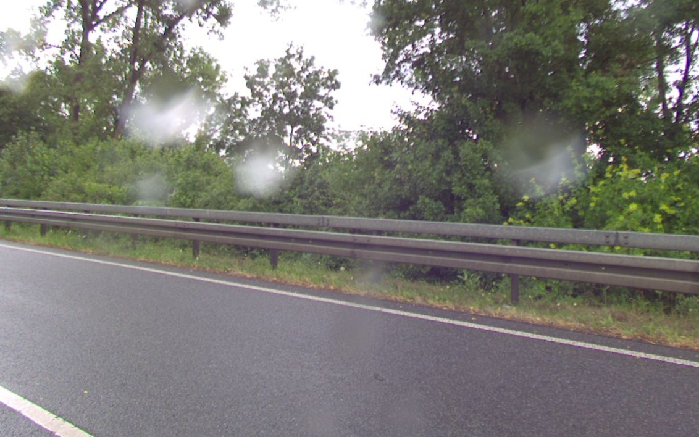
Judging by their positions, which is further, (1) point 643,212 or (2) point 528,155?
(2) point 528,155

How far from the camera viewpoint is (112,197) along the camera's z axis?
16.0 metres

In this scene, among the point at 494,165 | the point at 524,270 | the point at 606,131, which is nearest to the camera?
the point at 524,270

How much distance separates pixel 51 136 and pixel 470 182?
102ft

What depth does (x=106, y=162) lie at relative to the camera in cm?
1801

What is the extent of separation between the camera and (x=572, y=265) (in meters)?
6.65

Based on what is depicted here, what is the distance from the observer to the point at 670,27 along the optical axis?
1113cm

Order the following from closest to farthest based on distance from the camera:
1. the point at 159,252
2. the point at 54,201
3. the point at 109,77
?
the point at 159,252
the point at 54,201
the point at 109,77

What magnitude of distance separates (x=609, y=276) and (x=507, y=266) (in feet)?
3.39

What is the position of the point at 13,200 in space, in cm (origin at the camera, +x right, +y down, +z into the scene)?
(-1067, -55, 1896)

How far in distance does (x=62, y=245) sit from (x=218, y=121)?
34763mm

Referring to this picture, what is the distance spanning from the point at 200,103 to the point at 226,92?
13.6 m

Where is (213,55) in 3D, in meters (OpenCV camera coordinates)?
(-9.14, -10.65, 40.40)

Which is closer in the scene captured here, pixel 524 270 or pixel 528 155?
pixel 524 270

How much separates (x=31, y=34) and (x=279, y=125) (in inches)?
678

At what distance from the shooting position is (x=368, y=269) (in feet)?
33.7

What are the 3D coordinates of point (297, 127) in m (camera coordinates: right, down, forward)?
(-3.59, -6.11, 41.96)

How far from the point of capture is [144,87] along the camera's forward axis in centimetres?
4080

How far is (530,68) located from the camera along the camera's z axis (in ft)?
33.3

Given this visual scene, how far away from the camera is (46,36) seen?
33.6 meters

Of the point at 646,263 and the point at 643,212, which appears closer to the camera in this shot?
the point at 646,263

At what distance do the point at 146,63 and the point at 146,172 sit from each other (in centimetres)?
2086

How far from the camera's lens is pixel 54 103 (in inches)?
1286
